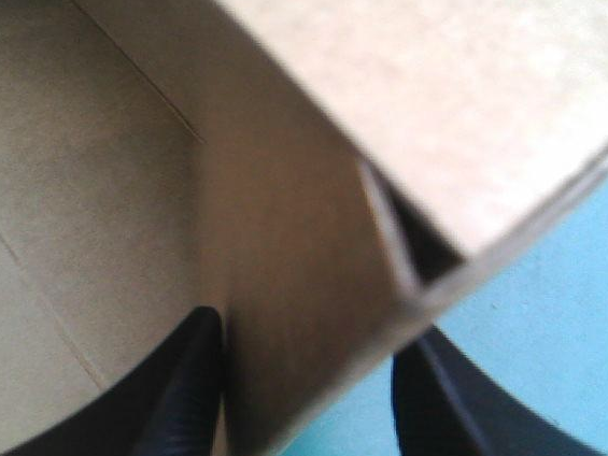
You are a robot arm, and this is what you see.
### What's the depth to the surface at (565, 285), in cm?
25.3

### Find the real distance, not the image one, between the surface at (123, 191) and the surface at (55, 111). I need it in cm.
5.6

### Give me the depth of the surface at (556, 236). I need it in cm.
26.2

